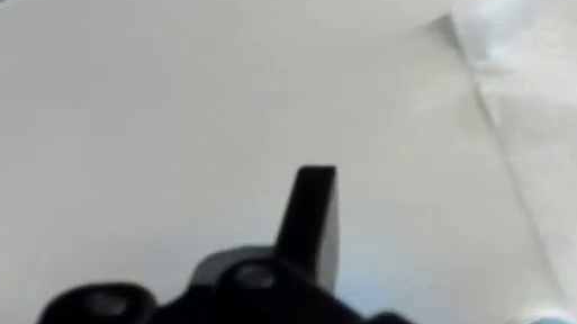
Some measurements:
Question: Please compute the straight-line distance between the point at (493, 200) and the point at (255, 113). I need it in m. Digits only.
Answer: 0.153

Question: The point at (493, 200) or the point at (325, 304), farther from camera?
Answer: point at (493, 200)

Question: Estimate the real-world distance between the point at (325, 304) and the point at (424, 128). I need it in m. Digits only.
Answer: 0.365

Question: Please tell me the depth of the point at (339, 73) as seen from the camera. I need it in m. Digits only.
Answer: 0.450

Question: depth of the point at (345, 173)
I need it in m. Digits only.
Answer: 0.482

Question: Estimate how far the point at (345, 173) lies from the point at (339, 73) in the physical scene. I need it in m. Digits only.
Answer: 0.064

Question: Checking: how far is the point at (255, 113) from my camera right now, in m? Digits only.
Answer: 0.463

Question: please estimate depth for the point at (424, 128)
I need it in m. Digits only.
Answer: 0.466

